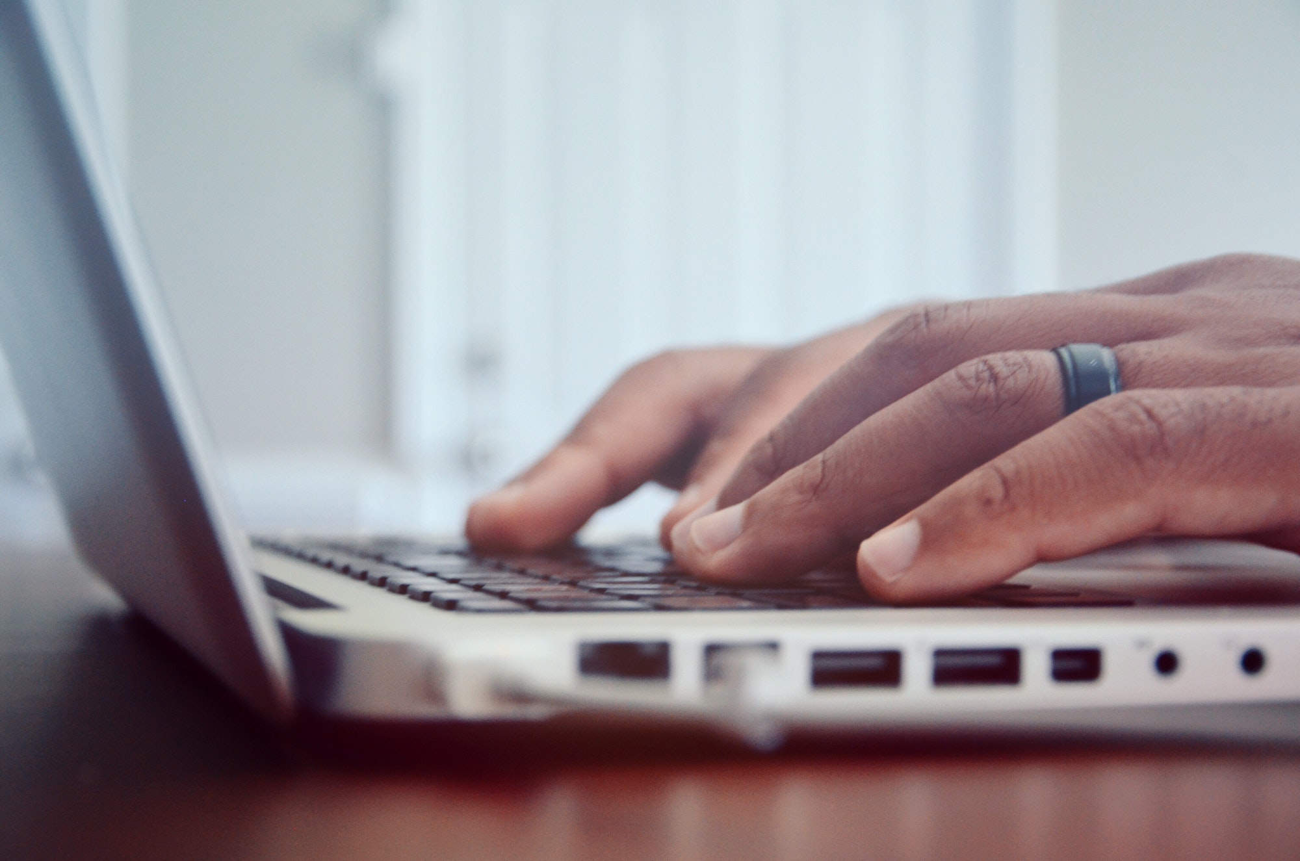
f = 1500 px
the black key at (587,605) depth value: 21.8cm.
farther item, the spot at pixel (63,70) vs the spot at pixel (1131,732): The spot at pixel (1131,732).
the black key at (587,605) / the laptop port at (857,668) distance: 4.2cm.
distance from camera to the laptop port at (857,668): 19.9cm.
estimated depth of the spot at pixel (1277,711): 21.6cm.
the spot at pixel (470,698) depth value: 19.0cm.
